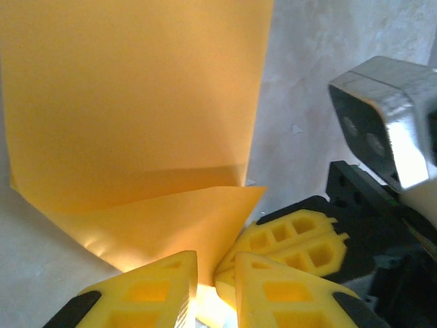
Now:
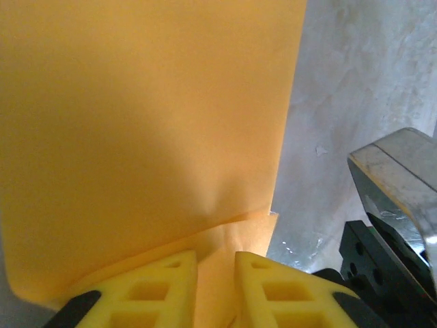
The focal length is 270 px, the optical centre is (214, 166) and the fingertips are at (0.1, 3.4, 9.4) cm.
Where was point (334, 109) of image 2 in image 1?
[308, 92]
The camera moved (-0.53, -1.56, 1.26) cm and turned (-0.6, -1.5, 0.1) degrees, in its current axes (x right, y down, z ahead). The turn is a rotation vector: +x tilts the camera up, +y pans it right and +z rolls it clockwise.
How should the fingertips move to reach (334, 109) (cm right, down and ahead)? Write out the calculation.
Same point in image 1: (308, 92)
Lens distortion: small
Corrected for the turn = (308, 92) rotated by (0.6, 1.5, -0.1) degrees = (316, 88)
Shift in y = 88 - 109 = -21 px
Pixels from centre = 88 - 166 = -78 px
Depth = (focal length · move down - pixels from centre · move ahead) / shift = (270 · (-1.56) - (-78) · 1.26) / (-21) = (-421.2 - (-98.28)) / (-21) = -322.92 / (-21) = 15.4 cm
Right of the camera = (x - centre x) · depth / focal length = (334 - 214) · 15.4 / 270 = 6.8 cm
Down from the camera = (y - centre y) · depth / focal length = (109 - 166) · 15.4 / 270 = -3.3 cm
Offset = (right, down, depth) - fingertips = (6.8, -3.3, 15.4) - (0.1, 3.4, 9.4) = (6.7, -6.7, 6.0) cm
Between the fingers? no
